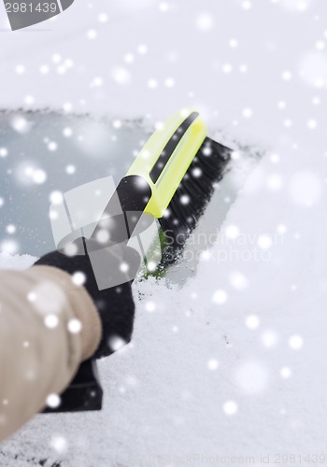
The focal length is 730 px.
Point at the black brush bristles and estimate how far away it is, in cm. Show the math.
Pixel: (192, 197)
Opposite edges: (161, 265), (219, 143)
Apparent size = √((219 - 161)² + (265 - 143)²) = 135 px
True size ≈ 20.4 cm
Depth = focal length · true size / apparent size = 730 · 20.4 / 135 = 110.3 cm
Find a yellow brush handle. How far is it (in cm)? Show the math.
Pixel: (174, 160)
Opposite edges: (144, 211), (191, 111)
Apparent size = √((191 - 144)² + (211 - 111)²) = 110 px
True size ≈ 15.7 cm
Depth = focal length · true size / apparent size = 730 · 15.7 / 110 = 104.2 cm
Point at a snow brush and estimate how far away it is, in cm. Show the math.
Pixel: (122, 220)
Opposite edges: (47, 411), (198, 114)
Apparent size = √((198 - 47)² + (411 - 114)²) = 333 px
True size ≈ 45.7 cm
Depth = focal length · true size / apparent size = 730 · 45.7 / 333 = 100.2 cm
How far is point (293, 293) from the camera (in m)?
0.988
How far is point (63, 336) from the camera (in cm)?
67.3
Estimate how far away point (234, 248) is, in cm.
103.6
